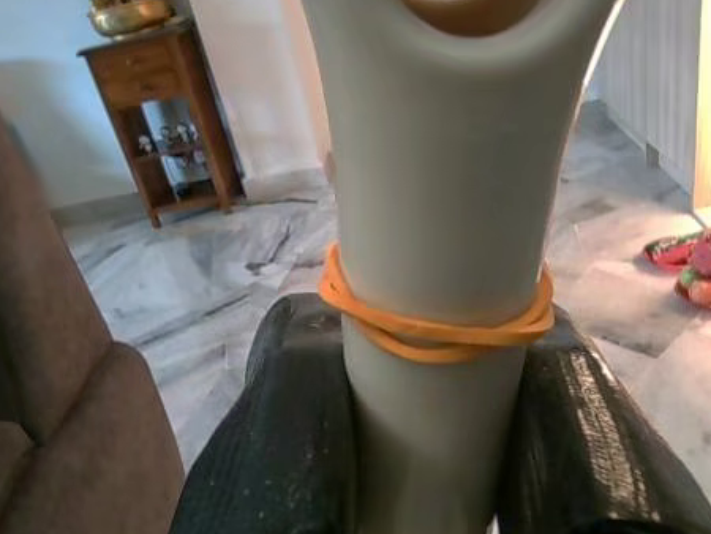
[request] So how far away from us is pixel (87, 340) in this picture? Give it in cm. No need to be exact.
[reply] 84 cm
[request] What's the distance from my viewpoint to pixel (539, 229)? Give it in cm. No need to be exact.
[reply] 6 cm
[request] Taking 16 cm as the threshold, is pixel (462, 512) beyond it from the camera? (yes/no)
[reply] no
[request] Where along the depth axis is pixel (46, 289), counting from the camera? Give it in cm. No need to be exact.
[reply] 81 cm
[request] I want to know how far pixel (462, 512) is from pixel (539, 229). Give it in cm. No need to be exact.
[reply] 4 cm
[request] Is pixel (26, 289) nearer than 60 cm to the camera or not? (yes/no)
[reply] no
